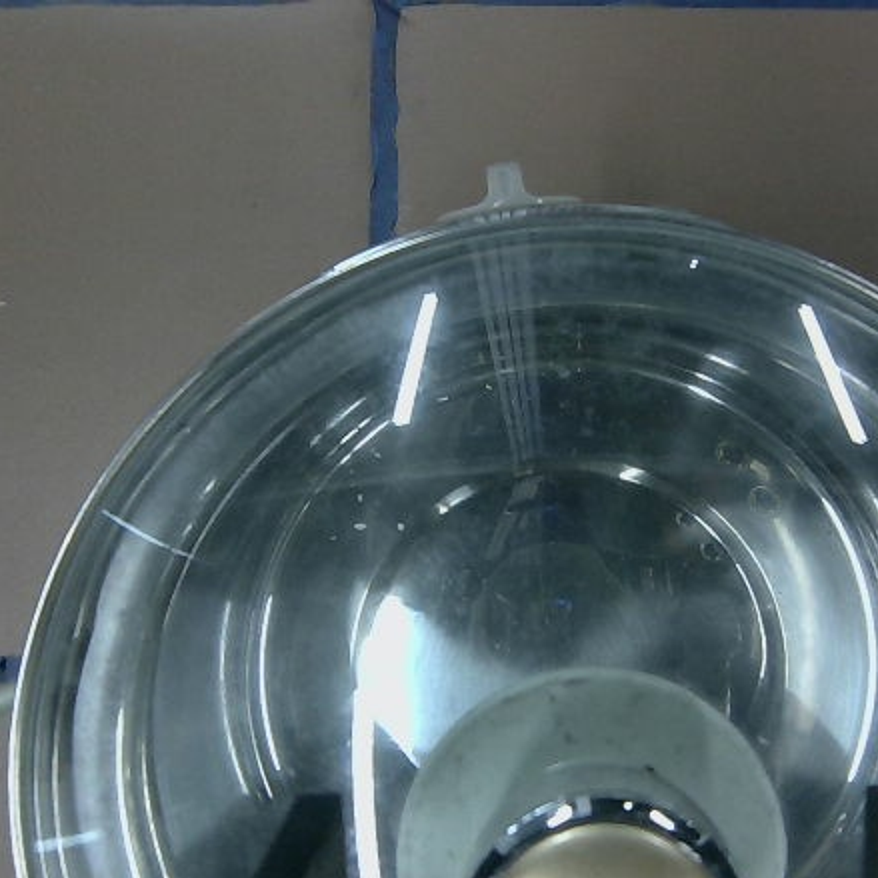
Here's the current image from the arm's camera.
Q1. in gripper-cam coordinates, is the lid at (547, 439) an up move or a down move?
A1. up

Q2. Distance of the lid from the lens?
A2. 27.8 cm

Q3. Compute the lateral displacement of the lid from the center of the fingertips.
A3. left by 0.7 cm

